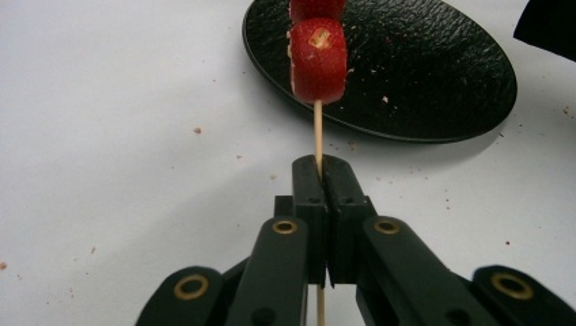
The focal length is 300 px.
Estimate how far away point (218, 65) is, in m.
0.219
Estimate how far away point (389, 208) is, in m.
0.165
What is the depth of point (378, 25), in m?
0.263
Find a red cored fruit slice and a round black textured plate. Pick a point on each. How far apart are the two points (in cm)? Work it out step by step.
Red cored fruit slice: at (317, 48), depth: about 8.1 cm
Round black textured plate: at (431, 91), depth: about 21.4 cm
Difference in the image plane: about 9.8 cm
Depth difference = 21.4 - 8.1 = 13.3 cm
Distance = sqrt(difference in the image plane^2 + depth difference^2) = sqrt(9.8^2 + 13.3^2) = 16.5 cm
